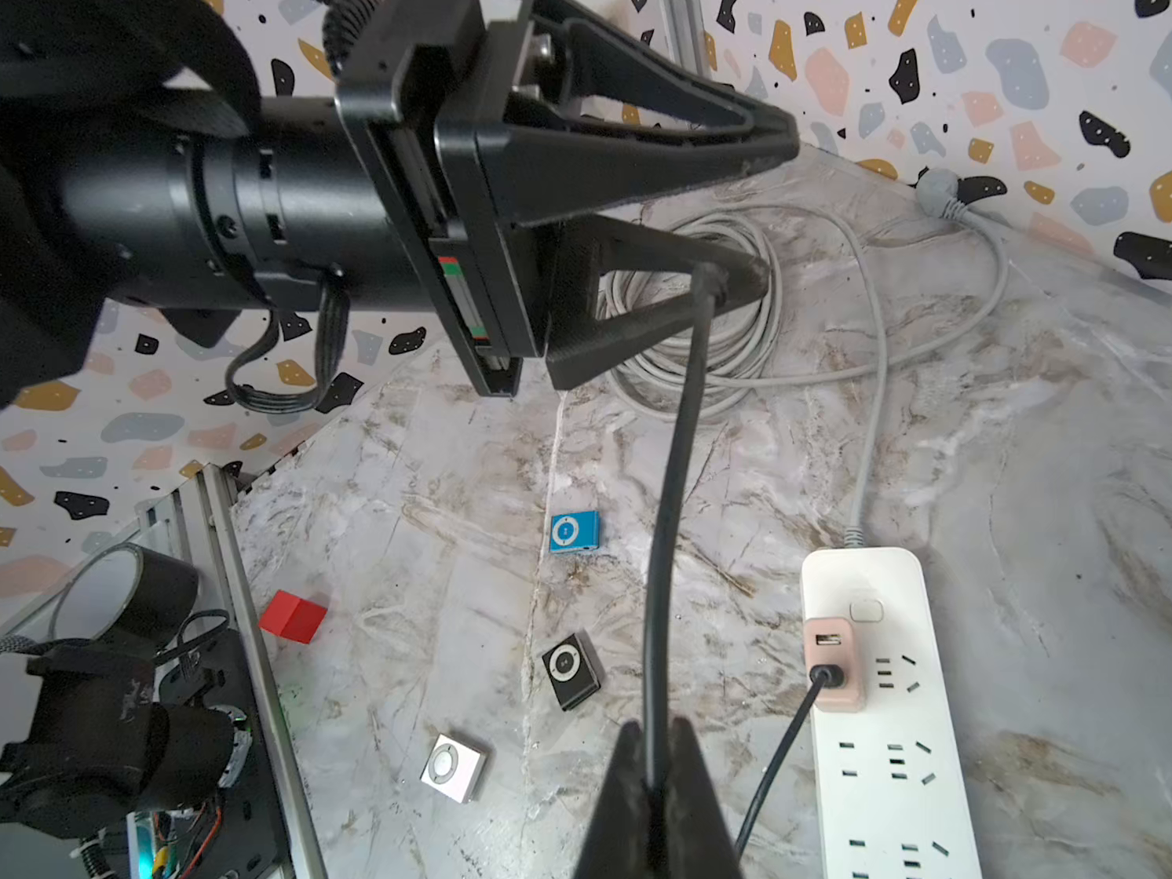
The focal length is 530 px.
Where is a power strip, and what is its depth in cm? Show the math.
Position in the image: (895, 818)
Edges: (815, 742), (953, 730)
Span in pixels = sqrt((953 - 815)^2 + (742 - 730)^2) = 139 px
True span: about 7.3 cm
Distance = focal length * true span / span in pixels = 530 * 7.3 / 139 = 27.8 cm
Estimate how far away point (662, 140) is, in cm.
13.0
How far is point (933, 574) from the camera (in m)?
0.350
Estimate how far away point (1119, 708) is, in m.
0.294
